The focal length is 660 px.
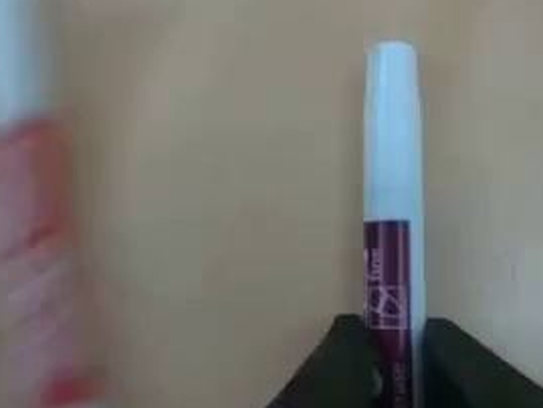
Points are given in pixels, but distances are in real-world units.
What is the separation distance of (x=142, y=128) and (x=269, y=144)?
0.074 feet

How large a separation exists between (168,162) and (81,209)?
0.016 metres

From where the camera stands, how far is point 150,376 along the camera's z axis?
109 mm

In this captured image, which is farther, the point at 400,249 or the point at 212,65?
the point at 212,65

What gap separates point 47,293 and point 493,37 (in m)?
0.088

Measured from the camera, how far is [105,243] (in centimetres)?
11.2

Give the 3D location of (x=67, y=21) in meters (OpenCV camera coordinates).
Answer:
(-0.036, -0.033, 0.123)

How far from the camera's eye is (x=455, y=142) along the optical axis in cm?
11.2

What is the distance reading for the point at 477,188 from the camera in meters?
0.110

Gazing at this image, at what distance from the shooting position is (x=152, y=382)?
108 mm

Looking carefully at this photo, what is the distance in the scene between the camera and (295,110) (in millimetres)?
116

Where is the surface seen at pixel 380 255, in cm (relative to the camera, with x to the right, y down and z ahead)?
(1.7, 0.8, 9.8)

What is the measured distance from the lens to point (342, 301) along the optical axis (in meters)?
0.109

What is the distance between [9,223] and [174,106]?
34 mm

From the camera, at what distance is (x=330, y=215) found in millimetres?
112

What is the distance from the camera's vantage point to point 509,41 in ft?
0.374

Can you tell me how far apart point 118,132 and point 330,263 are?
4.4 cm

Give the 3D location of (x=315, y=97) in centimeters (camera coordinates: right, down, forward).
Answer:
(0.8, -1.9, 11.6)

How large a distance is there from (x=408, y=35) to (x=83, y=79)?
58mm

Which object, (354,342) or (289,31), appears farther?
(289,31)
